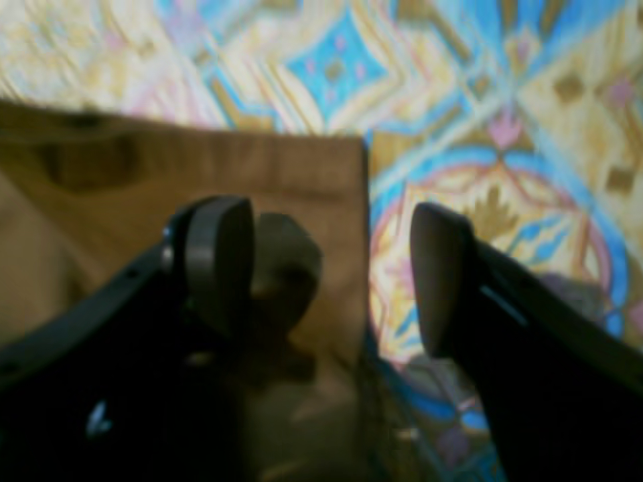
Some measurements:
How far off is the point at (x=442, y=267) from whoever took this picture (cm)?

around 8.9 cm

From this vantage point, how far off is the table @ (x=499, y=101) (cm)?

around 11.7 cm

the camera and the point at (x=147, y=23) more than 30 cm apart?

nope

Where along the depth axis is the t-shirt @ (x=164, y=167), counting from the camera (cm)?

around 12.1 cm

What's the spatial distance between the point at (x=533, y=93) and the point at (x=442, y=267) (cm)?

around 7.1 cm

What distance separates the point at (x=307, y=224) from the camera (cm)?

around 12.3 cm

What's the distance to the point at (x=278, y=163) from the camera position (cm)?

around 12.9 cm

